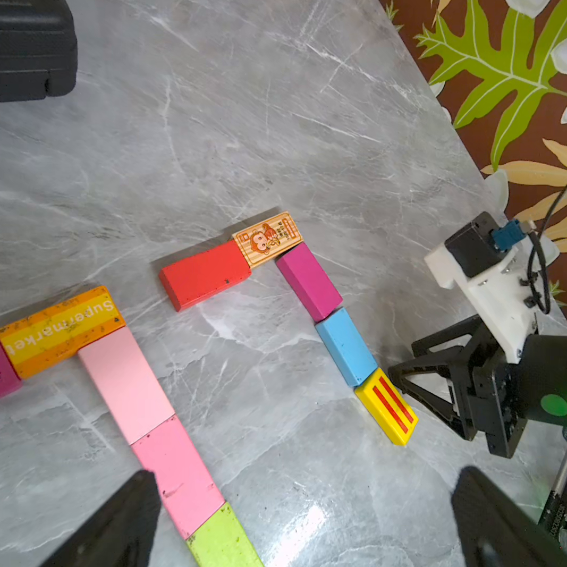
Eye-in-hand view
### Please report the distance between the lens and the pale pink block at (167, 455). Measure in inches.
8.4

### how long is the red block at (217, 269) actually, not in the image
Measure in inches.
2.4

### How far is the plain wood block at (114, 362) away from the red block at (217, 269)? Measure in inches.
3.5

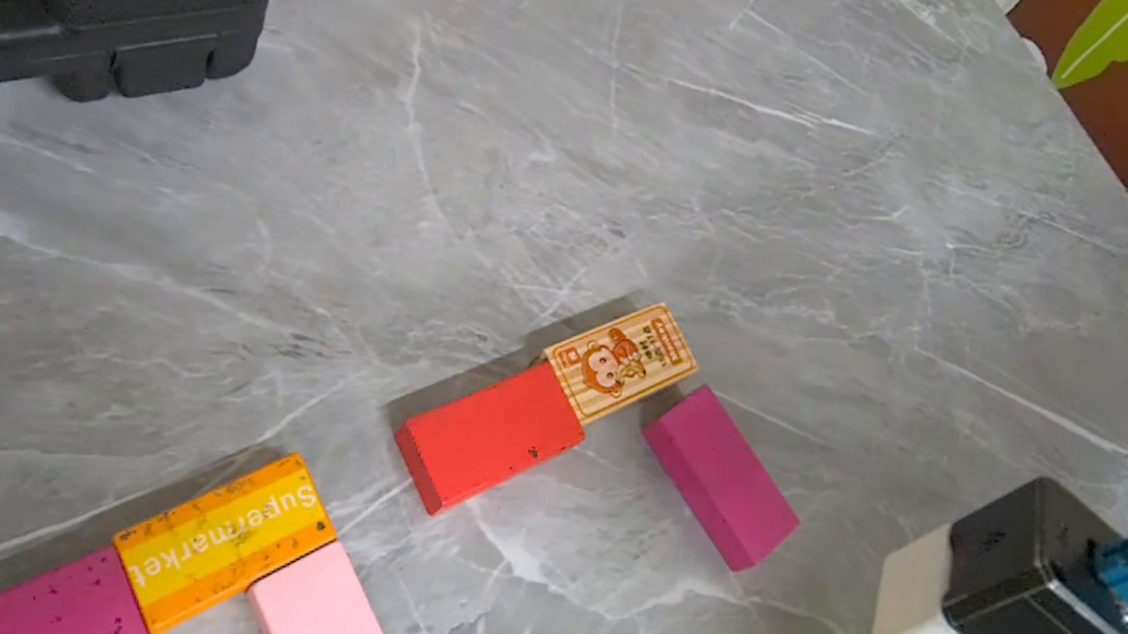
### Please report the distance between the lens and the magenta block at (716, 468). Measure in inches.
12.3

### how long is the orange-yellow block at (195, 557) actually, not in the image
Measure in inches.
2.2

### How far is the orange-yellow block at (195, 557) away from the red block at (489, 437)? Measure in inches.
4.0

